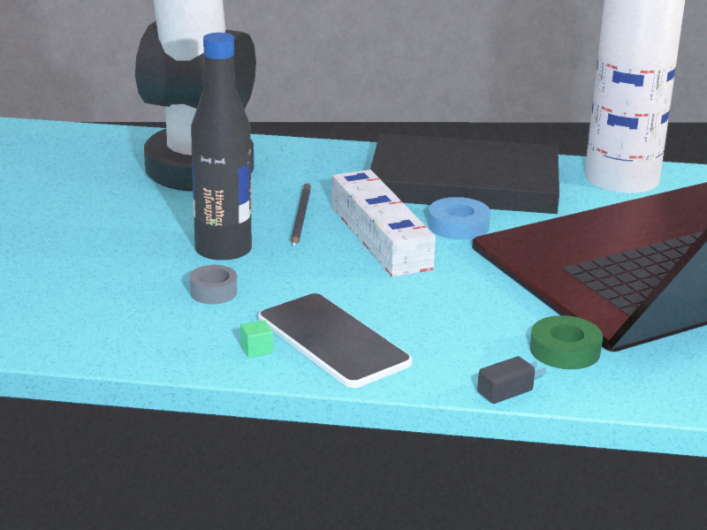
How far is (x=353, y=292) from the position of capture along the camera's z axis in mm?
1381

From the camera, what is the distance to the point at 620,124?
1570 millimetres

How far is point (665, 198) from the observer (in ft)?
5.142

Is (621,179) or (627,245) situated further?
(621,179)

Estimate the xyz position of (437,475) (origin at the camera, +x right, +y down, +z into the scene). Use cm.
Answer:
(16.4, 40.9, 268.5)

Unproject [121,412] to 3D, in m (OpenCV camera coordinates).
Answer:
(-0.478, 0.303, 2.851)

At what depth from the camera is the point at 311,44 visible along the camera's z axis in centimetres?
414.7

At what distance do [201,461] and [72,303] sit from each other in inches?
55.22

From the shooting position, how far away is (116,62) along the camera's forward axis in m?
4.138

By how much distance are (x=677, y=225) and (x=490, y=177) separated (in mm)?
214

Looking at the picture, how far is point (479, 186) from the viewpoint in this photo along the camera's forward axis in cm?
154.8

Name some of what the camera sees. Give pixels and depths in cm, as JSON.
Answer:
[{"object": "bottle", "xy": [221, 158], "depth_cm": 138.1}]

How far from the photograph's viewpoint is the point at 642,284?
1383 millimetres

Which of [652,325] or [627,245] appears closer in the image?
[652,325]

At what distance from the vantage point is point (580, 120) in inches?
169.88

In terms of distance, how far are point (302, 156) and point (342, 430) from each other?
1.229 m

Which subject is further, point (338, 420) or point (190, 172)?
point (190, 172)

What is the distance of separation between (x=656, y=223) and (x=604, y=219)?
2.22 inches
